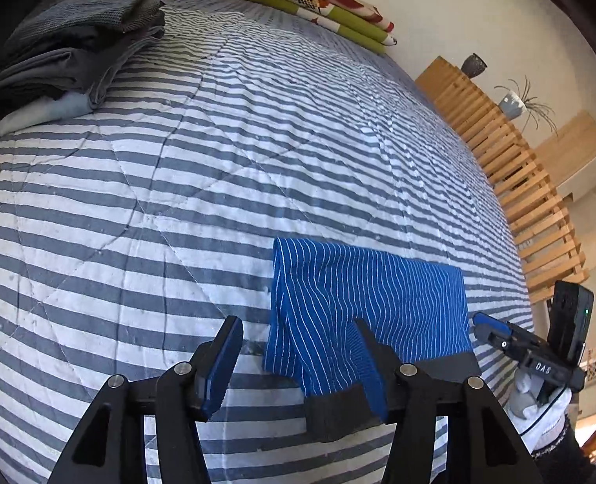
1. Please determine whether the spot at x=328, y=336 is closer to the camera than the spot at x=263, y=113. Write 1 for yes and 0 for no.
1
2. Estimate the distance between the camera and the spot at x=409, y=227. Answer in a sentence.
Along the camera's viewing axis, the spot at x=409, y=227 is 10.8in out.
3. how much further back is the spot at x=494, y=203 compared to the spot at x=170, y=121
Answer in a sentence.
Seen from the camera, the spot at x=494, y=203 lies further off than the spot at x=170, y=121 by about 17.1in.
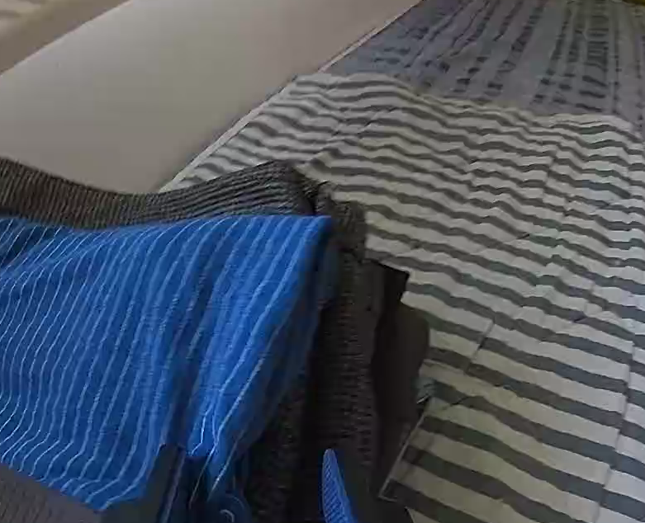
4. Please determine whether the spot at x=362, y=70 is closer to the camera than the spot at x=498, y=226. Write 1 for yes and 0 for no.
0
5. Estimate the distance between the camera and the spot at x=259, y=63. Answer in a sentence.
Along the camera's viewing axis, the spot at x=259, y=63 is 22.1in out.
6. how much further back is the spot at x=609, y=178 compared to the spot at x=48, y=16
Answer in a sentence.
Seen from the camera, the spot at x=609, y=178 lies further off than the spot at x=48, y=16 by about 4.9in.
